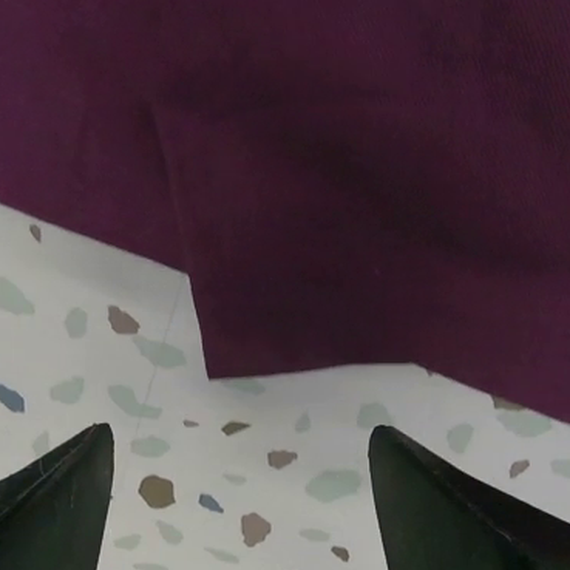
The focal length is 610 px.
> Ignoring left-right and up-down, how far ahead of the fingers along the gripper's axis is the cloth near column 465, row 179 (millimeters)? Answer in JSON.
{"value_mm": 40}
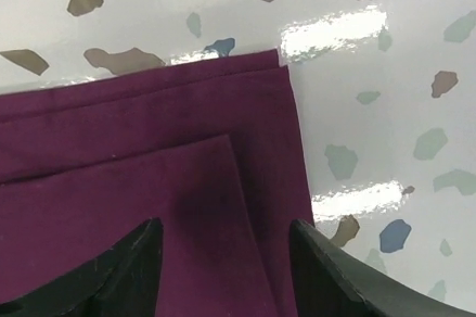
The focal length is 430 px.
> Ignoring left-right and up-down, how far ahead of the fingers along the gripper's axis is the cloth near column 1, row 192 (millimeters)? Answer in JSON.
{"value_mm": 25}
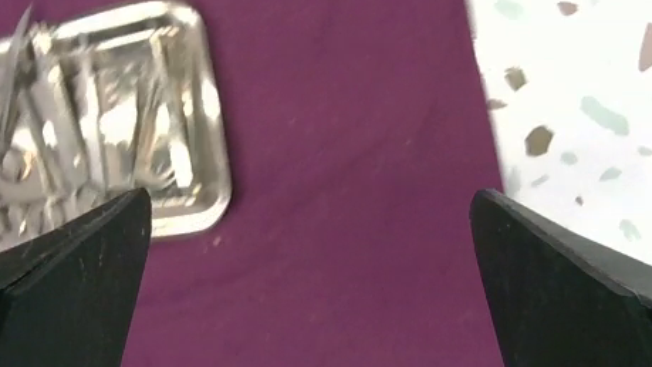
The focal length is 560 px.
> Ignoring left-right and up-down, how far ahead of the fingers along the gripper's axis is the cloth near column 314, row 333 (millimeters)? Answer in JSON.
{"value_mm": 58}
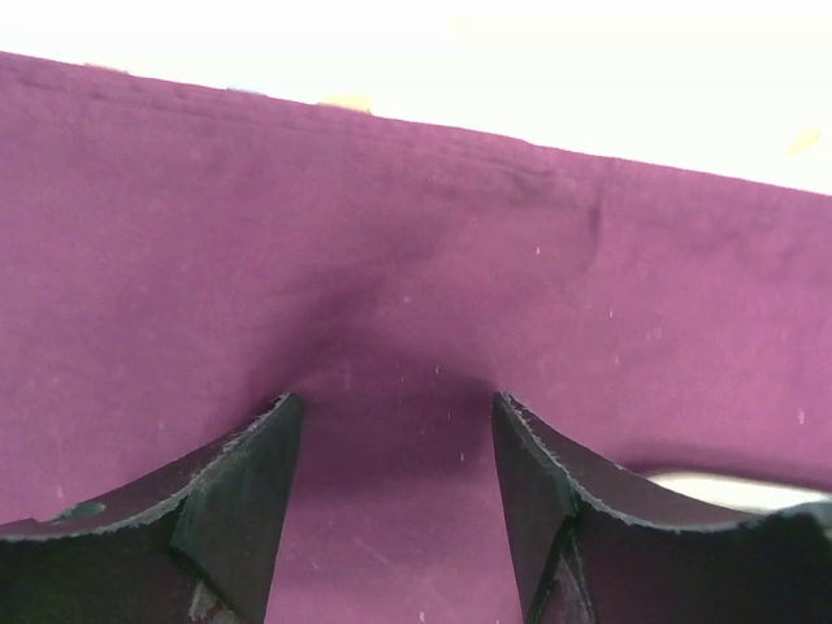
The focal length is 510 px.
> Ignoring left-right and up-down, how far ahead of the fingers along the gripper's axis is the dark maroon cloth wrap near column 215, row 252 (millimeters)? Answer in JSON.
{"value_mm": 28}
